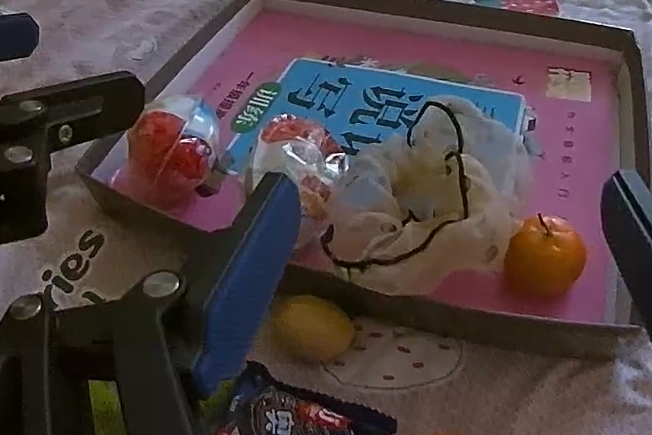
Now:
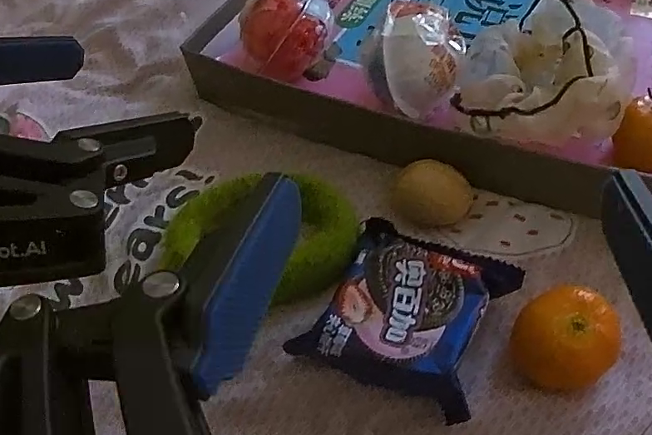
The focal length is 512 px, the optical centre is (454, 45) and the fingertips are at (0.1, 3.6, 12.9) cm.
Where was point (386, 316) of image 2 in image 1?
out of view
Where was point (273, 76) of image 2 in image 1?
[156, 202]
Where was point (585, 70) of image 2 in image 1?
[461, 207]
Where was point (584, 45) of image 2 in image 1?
[460, 175]
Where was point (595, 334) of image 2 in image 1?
out of view
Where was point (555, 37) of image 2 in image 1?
[439, 157]
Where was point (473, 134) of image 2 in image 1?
[342, 278]
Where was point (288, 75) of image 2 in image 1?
[175, 196]
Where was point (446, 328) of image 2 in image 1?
out of view
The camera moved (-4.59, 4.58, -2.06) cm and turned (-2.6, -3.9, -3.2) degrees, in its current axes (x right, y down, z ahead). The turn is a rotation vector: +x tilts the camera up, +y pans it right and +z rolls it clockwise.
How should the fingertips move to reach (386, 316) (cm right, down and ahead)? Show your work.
Match in image 1: out of view, so can't triangulate
Depth ≈ 15.9 cm
Right of the camera ≈ -2.4 cm
Down from the camera ≈ 9.4 cm
Offset = (right, down, depth) - fingertips = (-2.4, 9.4, 15.9) - (0.1, 3.6, 12.9) = (-2.5, 5.8, 3.0) cm
If I closed now, would that point be between the fingertips? no
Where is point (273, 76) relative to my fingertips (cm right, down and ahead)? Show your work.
Match in image 1: (156, 202)
Lens distortion: too large to triangulate
Depth ≈ 26.7 cm
Right of the camera ≈ -9.9 cm
Down from the camera ≈ 1.7 cm
Offset = (right, down, depth) - fingertips = (-9.9, 1.7, 26.7) - (0.1, 3.6, 12.9) = (-10.0, -1.9, 13.8) cm
If I closed now, would that point be between the fingertips? no
